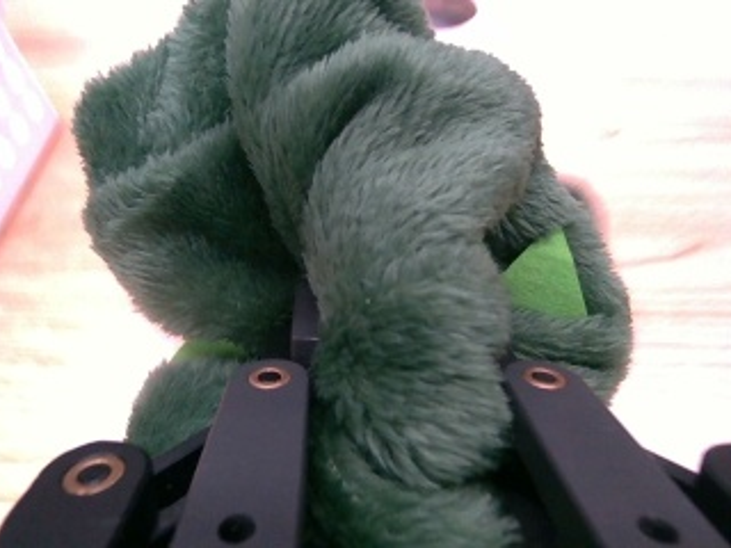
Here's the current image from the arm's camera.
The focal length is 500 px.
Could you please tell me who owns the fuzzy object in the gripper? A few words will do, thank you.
I can't tell from the photo.
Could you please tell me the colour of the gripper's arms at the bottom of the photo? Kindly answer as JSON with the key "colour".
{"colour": "black"}
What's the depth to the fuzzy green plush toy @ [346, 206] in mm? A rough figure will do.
80
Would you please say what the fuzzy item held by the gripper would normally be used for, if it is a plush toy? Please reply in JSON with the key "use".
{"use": "playing with or cuddling"}
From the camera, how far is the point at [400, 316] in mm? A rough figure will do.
73
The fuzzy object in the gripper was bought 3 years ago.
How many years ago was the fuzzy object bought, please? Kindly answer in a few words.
3 years ago
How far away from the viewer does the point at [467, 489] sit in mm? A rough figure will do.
68
